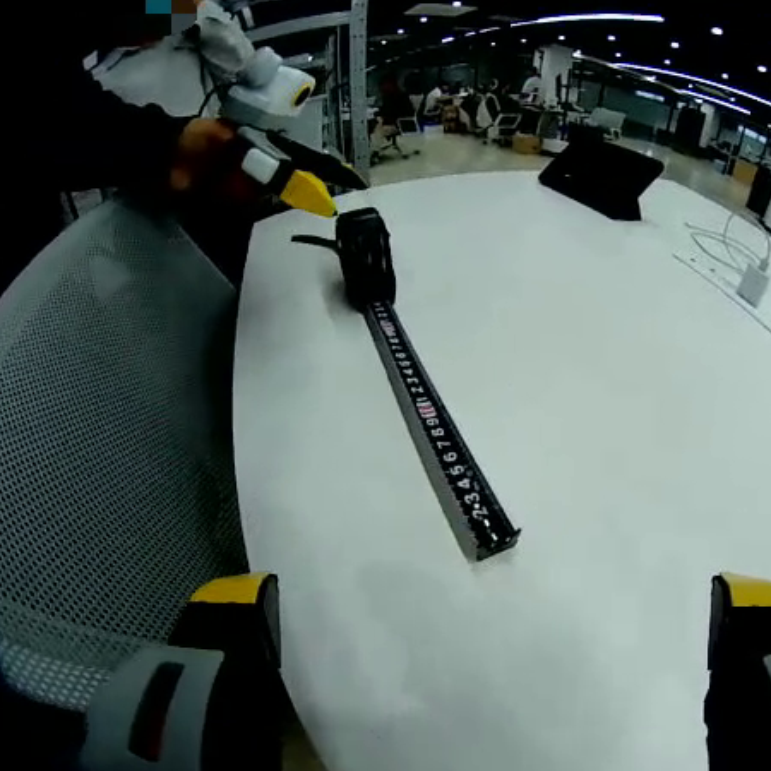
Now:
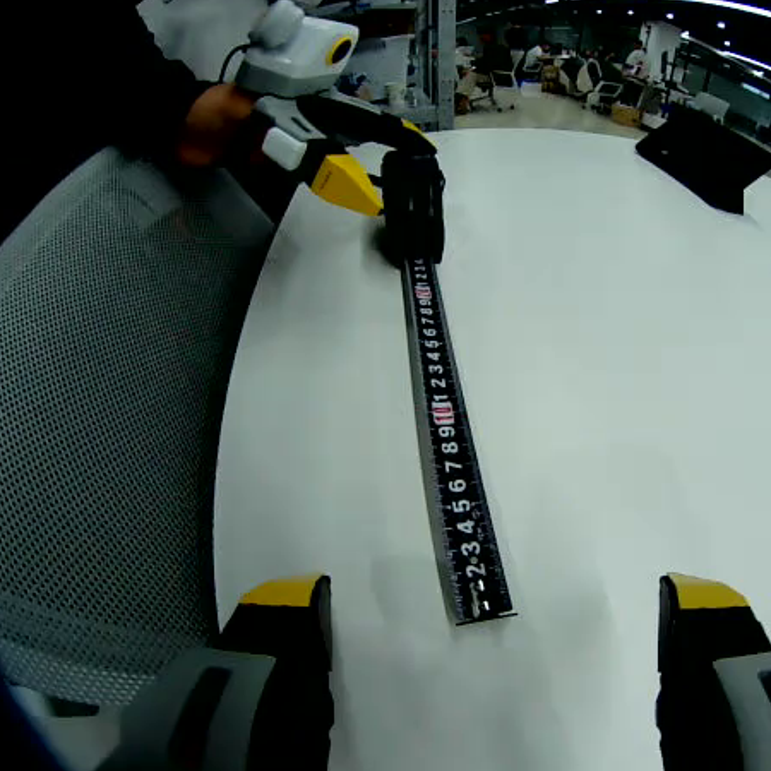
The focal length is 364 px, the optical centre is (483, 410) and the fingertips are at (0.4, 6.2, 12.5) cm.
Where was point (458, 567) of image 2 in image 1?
[466, 512]
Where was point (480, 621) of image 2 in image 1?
[493, 553]
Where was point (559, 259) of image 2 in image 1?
[490, 289]
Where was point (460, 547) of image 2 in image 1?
[463, 498]
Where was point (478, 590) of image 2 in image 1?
[485, 526]
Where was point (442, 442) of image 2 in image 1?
[431, 429]
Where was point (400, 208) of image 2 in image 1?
[356, 262]
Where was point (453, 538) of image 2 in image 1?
[457, 493]
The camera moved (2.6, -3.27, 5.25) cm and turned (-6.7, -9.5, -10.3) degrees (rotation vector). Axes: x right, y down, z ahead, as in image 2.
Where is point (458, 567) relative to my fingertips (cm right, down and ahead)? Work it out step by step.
In image 1: (466, 512)
Lens distortion: too large to triangulate
Depth ~ 14.2 cm
Right of the camera ~ -1.0 cm
Down from the camera ~ 6.6 cm
Offset = (right, down, depth) - fingertips = (-1.0, 6.6, 14.2) - (0.4, 6.2, 12.5) = (-1.4, 0.4, 1.7) cm
Between the fingers? no
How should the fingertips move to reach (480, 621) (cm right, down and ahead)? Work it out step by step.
In image 1: (493, 553)
Lens distortion: too large to triangulate
Depth ~ 13.3 cm
Right of the camera ~ -0.1 cm
Down from the camera ~ 8.8 cm
Offset = (right, down, depth) - fingertips = (-0.1, 8.8, 13.3) - (0.4, 6.2, 12.5) = (-0.5, 2.6, 0.8) cm
Between the fingers? no
